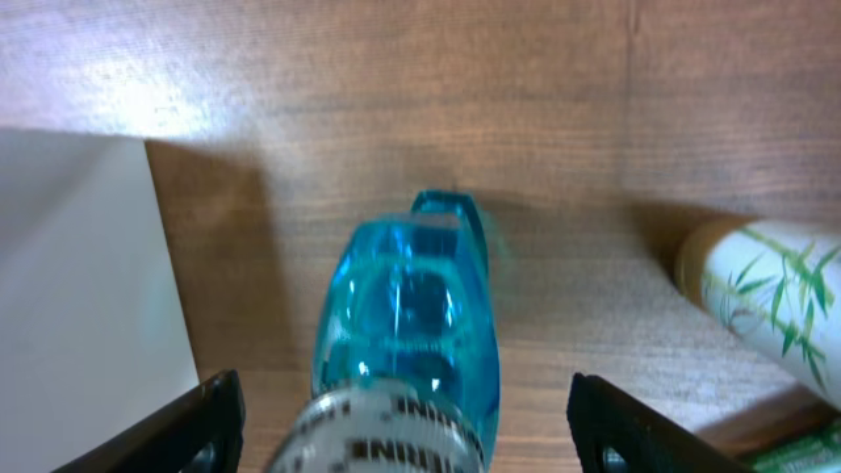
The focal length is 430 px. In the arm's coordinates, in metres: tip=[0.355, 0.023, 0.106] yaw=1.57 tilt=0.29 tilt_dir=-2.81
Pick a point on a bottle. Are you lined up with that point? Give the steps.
Bottle: pixel (408, 355)
Going straight down, the gripper lands at: (441, 269)
Gap right in the picture ~ -0.001 m
Gap up in the picture ~ 0.011 m (measured parallel to the ground, though from here the point appears below the landing spot)
Picture right, in the arm's axes = (cos(yaw), sin(yaw)) = (cos(1.57), sin(1.57)) = (0.001, 1.000)
Picture up, in the arm's axes = (-sin(yaw), cos(yaw)) = (-1.000, 0.001)
Move = gap right * picture right + gap up * picture up = -0.001 * (0.001, 1.000) + 0.011 * (-1.000, 0.001) = (-0.011, -0.001) m
New position = tip + move = (0.355, 0.023) + (-0.011, -0.001) = (0.344, 0.022) m
Length of the move = sqrt((-0.011)**2 + (-0.001)**2) = 0.011 m
Lined up (within 0.02 m)? 0.011 < 0.02, so yes
